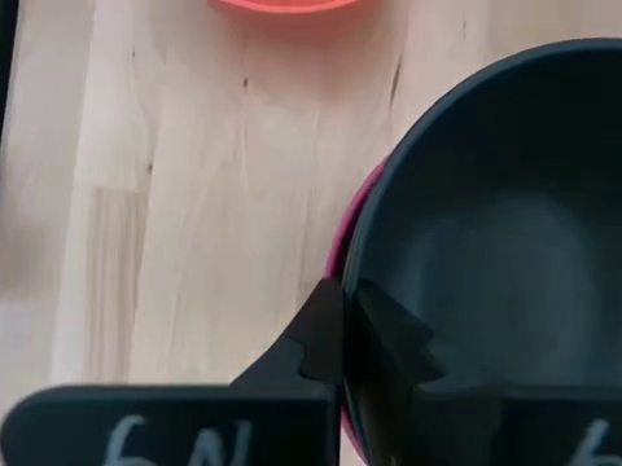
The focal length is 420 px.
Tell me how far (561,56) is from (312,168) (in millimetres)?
150

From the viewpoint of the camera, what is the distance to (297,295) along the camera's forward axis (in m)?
0.242

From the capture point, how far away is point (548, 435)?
35 mm

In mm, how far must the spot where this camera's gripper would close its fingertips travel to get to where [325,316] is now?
29

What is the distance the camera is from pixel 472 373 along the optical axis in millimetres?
62

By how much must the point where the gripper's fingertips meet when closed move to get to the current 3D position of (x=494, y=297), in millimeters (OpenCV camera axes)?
(52, 4, 33)

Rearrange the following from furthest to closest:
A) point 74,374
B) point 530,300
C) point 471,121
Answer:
point 74,374 > point 530,300 > point 471,121

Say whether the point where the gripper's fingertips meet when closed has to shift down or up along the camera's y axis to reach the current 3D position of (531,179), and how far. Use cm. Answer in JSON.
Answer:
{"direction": "up", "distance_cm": 3.6}

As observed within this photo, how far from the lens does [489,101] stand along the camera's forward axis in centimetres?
11.8

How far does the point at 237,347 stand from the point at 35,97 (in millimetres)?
192

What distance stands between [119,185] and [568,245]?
0.228m

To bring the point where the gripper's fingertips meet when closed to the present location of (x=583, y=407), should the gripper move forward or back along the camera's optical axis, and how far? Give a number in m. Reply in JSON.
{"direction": "back", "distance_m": 0.075}

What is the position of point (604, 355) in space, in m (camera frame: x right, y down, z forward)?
(0.101, 0.042, 0.142)

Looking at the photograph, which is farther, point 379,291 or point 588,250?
point 588,250

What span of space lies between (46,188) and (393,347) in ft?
0.820

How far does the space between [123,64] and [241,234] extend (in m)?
0.124

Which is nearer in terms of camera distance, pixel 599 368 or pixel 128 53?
pixel 599 368

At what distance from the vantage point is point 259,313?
0.796ft

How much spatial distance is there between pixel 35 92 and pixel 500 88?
0.850 feet

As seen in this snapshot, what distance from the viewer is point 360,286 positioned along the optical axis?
0.326 ft

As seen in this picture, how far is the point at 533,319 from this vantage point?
0.467ft

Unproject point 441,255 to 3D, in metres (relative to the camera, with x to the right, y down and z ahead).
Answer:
(0.044, 0.008, 0.141)

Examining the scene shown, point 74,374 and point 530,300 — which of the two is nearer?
point 530,300

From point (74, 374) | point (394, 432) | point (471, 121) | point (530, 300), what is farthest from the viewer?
point (74, 374)

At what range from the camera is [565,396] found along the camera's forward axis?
0.035 metres

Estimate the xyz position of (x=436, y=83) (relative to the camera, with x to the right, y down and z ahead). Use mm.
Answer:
(73, -88, 244)

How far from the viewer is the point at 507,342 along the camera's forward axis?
141mm
